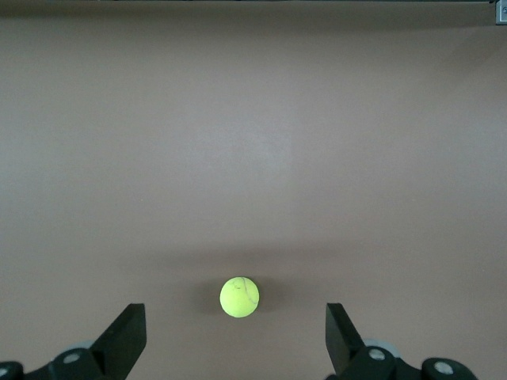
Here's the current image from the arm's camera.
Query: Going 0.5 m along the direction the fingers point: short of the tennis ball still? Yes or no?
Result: No
